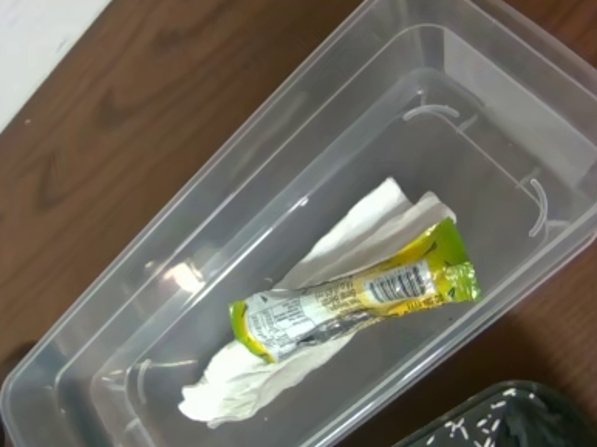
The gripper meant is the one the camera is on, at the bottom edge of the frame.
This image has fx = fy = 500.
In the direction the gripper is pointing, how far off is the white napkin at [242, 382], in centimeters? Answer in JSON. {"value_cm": 17.5}
